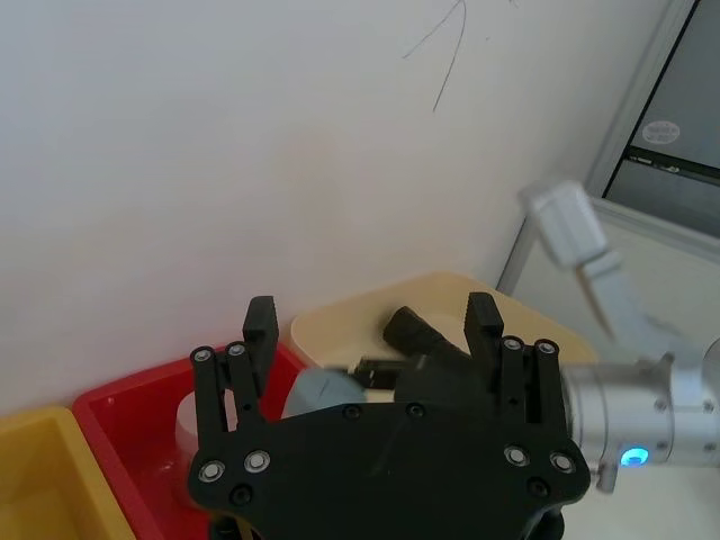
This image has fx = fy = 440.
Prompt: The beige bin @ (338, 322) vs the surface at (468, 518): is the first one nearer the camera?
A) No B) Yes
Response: A

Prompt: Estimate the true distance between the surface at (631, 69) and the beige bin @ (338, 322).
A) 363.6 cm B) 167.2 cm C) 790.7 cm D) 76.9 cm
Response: D

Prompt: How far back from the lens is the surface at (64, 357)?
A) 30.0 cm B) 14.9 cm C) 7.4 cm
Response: A

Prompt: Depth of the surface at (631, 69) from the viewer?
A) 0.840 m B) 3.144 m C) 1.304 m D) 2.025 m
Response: A

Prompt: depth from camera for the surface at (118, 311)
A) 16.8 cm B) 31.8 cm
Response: B

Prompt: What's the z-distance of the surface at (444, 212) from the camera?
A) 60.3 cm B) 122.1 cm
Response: A

